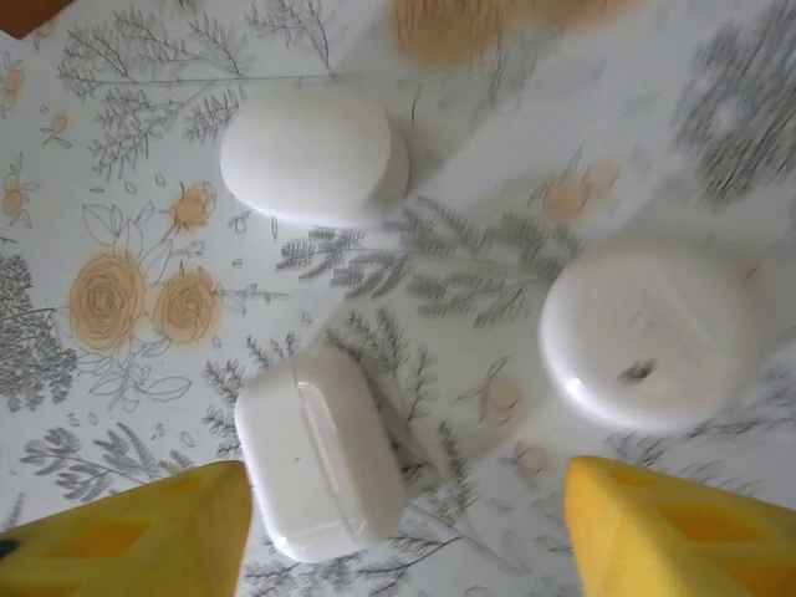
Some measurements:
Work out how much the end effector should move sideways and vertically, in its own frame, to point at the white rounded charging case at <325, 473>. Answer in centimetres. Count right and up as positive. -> (-2.2, -2.8)
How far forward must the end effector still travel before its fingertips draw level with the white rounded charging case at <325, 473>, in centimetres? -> 3.1
